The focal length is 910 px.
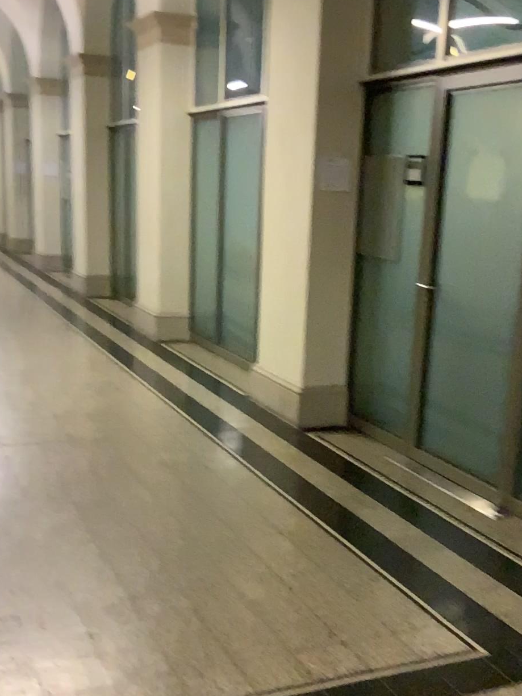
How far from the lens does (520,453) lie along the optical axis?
4406 mm

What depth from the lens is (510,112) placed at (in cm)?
440

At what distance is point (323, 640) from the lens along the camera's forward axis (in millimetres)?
3105

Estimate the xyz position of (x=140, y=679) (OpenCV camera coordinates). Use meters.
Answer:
(-0.38, 1.05, 2.85)

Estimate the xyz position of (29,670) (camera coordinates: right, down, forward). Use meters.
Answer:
(-0.74, 1.03, 2.88)

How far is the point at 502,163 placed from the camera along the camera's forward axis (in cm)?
447

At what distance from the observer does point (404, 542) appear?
161 inches

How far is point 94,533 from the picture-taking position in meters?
4.08

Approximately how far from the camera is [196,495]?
4.68 meters

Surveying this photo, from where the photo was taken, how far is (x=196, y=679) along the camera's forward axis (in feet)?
9.35

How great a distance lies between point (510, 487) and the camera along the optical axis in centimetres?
446
